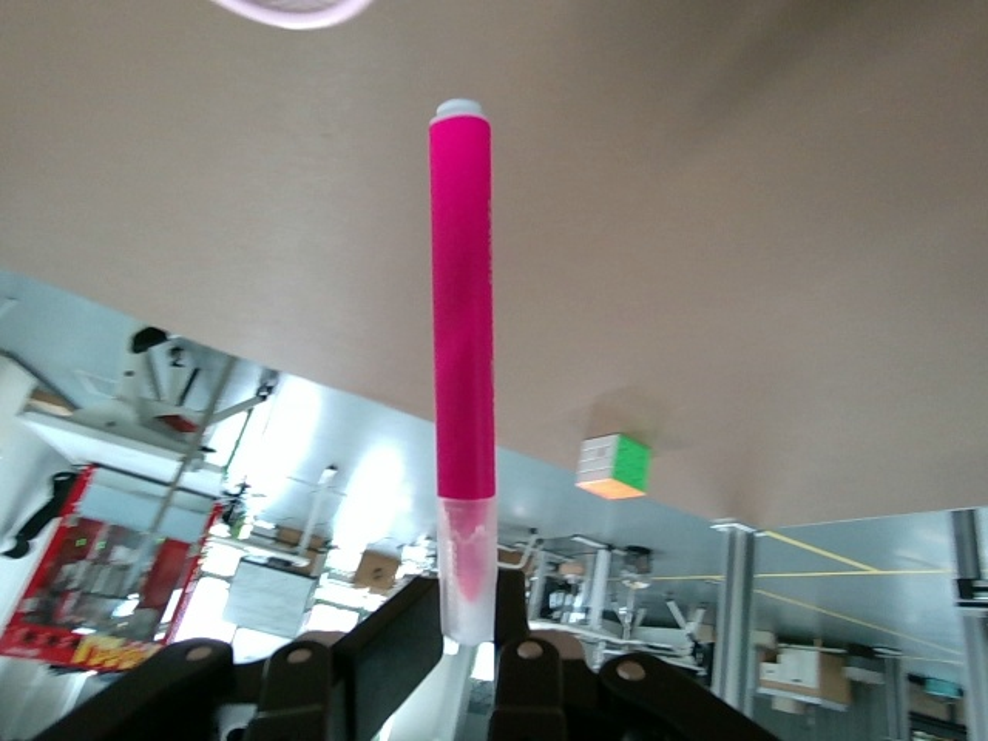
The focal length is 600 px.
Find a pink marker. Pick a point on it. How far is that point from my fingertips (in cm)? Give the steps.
Where the fingertips would meet: at (461, 603), depth ≈ 16.4 cm
Pink marker: at (457, 130), depth ≈ 13.7 cm
Forward = object depth - fingertip depth = 13.7 - 16.4 = -2.7 cm
Right of the fingertips ≈ 0.1 cm
Down from the fingertips ≈ -11.9 cm
Straight-line distance = sqrt(forward^2 + right^2 + down^2) = sqrt((-2.7)^2 + 0.1^2 + (-11.9)^2) = 12.2 cm
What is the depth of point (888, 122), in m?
0.28
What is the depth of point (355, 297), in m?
0.53
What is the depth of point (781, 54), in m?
0.26
